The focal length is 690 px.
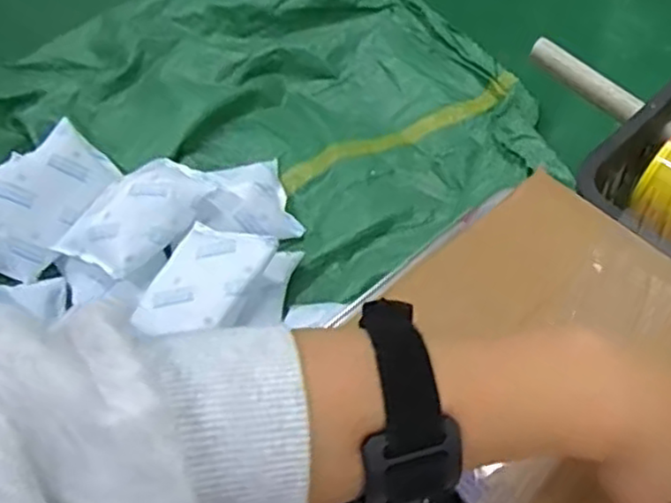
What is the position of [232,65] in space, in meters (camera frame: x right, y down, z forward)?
(-0.126, -0.236, 0.936)

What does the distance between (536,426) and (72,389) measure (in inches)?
6.20

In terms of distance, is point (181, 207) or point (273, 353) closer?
point (273, 353)

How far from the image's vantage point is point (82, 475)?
188mm

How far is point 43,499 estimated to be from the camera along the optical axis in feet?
0.60

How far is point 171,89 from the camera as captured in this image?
0.88 m

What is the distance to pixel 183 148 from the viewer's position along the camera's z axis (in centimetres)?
86.8

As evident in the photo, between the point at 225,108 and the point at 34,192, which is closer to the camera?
the point at 34,192

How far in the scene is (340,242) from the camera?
819mm

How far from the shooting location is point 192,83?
2.937 ft

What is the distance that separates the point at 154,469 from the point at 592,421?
161 millimetres

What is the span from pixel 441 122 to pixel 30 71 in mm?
533

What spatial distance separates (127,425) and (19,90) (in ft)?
2.88

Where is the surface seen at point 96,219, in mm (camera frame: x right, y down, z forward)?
(-238, -31, 755)

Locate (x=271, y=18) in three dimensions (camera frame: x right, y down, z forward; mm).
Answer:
(-82, -316, 995)

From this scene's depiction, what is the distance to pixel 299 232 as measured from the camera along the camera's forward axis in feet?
2.67

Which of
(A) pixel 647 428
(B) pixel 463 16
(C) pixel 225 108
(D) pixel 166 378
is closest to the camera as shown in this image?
(D) pixel 166 378

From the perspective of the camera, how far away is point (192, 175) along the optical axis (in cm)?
79.8

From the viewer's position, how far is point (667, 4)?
980mm

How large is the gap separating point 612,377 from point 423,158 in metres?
0.62

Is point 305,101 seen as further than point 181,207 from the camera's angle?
Yes

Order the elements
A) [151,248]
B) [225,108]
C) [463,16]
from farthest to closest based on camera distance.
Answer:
[463,16]
[225,108]
[151,248]

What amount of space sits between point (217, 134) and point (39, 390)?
728mm
